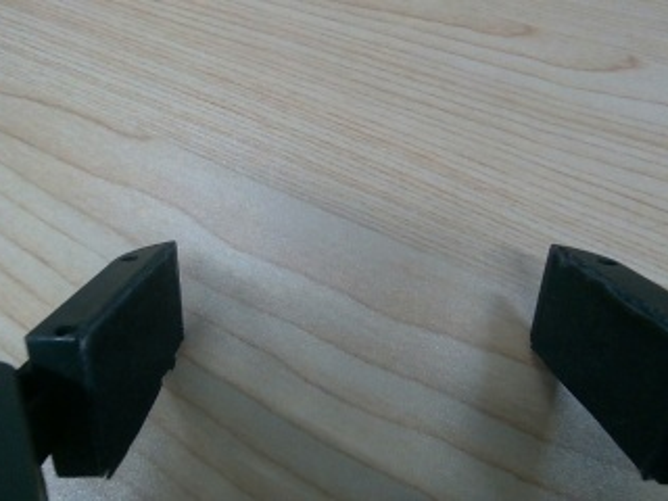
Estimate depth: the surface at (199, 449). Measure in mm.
approx. 90 millimetres
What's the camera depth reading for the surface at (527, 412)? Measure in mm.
approx. 96 millimetres
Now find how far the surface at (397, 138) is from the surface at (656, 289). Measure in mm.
approx. 75 millimetres
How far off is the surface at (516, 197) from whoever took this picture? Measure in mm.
approx. 121 millimetres
